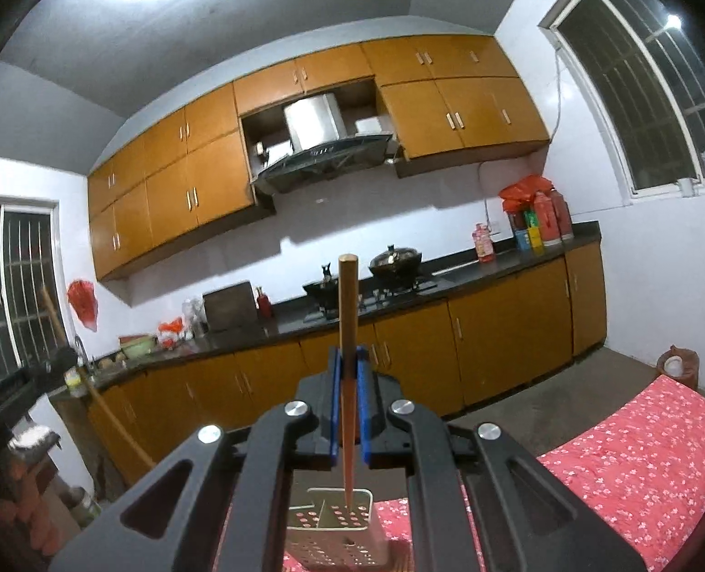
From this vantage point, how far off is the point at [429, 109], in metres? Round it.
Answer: Roughly 1.43 metres.
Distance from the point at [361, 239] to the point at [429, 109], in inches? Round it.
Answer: Just about 39 inches.
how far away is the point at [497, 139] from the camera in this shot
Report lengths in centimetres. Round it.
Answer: 143 centimetres or so.
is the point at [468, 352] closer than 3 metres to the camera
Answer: Yes
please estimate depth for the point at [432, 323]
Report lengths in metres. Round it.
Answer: Depth: 1.34 metres.
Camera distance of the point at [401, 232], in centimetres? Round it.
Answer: Close to 187 centimetres.
